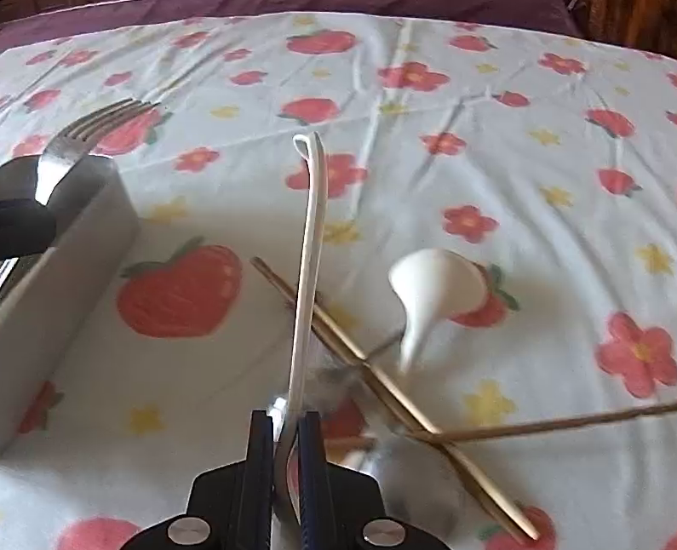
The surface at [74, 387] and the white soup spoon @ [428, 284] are 8 inches apart.
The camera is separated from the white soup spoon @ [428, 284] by 11 inches.
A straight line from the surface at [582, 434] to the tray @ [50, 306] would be 11 inches long.
